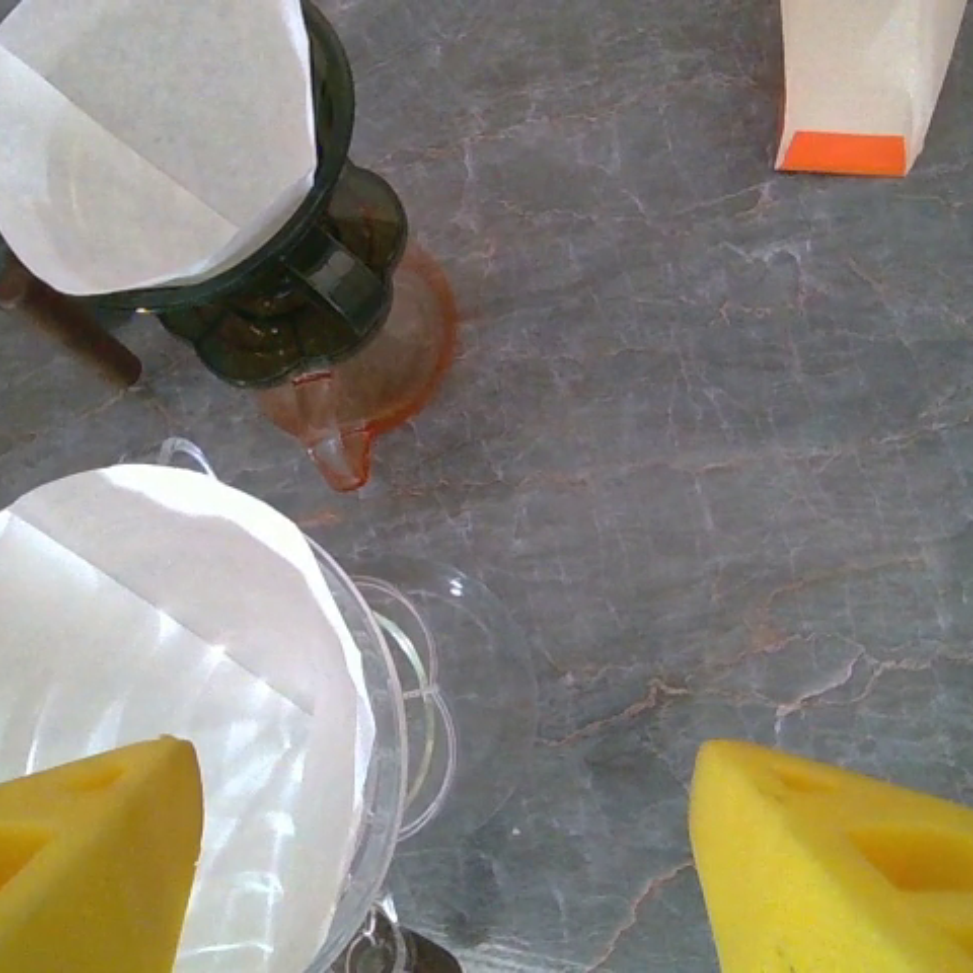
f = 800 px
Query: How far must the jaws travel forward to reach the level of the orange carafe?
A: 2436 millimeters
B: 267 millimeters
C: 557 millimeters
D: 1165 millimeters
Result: B
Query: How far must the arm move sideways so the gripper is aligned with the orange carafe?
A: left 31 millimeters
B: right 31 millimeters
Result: A
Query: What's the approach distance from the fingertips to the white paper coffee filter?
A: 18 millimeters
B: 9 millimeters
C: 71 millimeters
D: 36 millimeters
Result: C
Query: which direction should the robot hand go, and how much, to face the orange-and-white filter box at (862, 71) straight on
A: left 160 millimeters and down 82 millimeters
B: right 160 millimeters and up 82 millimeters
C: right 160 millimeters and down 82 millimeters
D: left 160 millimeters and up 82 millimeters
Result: B
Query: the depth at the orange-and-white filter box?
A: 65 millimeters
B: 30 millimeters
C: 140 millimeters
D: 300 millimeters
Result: D
